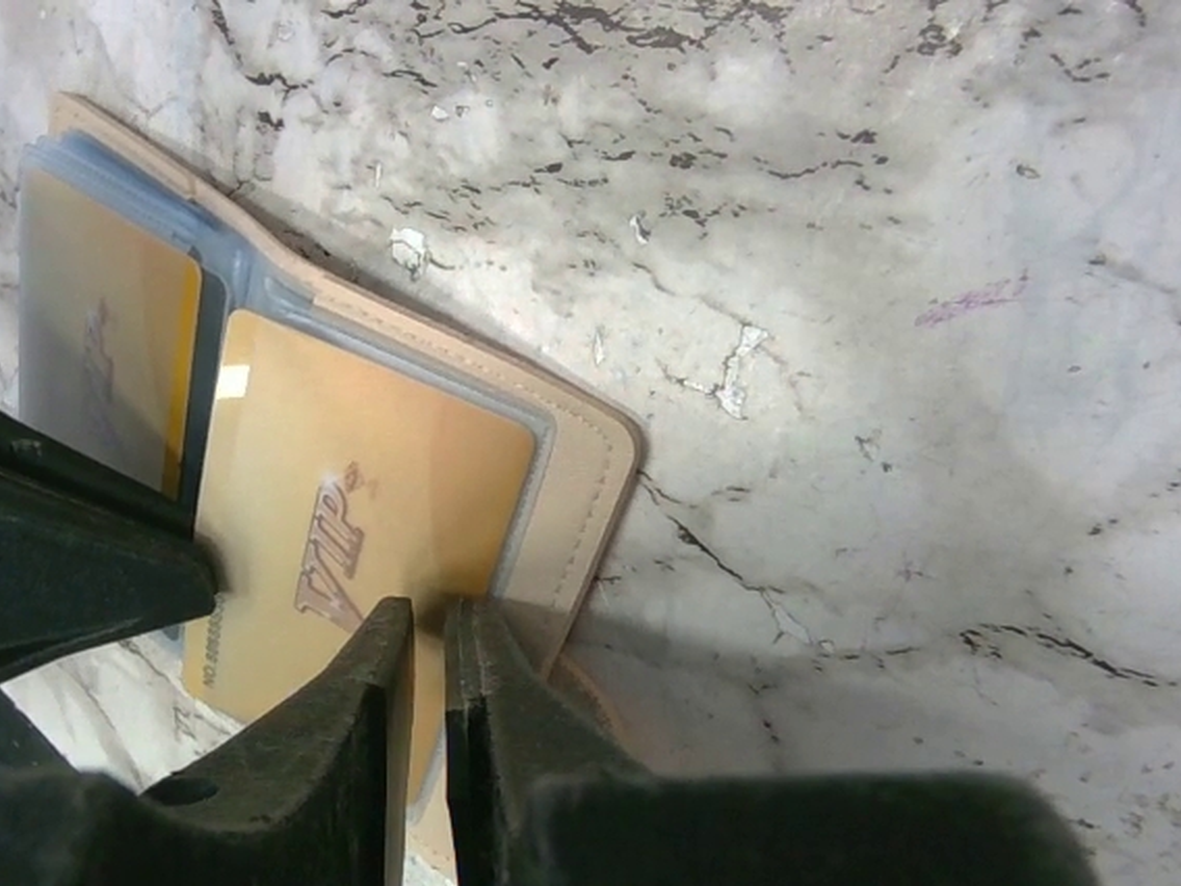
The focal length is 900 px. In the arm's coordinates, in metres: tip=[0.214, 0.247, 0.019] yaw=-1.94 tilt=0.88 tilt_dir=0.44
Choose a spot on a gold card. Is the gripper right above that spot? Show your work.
Gold card: pixel (362, 477)
Spot straight below the gripper: (477, 596)
Offset right in the image ≈ -0.017 m
Offset up in the image ≈ 0.021 m
Image right, in the arm's axes = (cos(yaw), sin(yaw)) = (cos(-1.94), sin(-1.94)) = (-0.361, -0.933)
Image up, in the arm's axes = (-sin(yaw), cos(yaw)) = (0.933, -0.361)
Move = offset right · image right + offset up · image up = -0.017 · (-0.361, -0.933) + 0.021 · (0.933, -0.361) = (0.026, 0.008) m
New position = tip + move = (0.214, 0.247) + (0.026, 0.008) = (0.240, 0.255) m
Distance to move = √(0.026² + 0.008²) = 0.027 m
Lined up (within 0.02 m)? 0.027 ≥ 0.02, so no
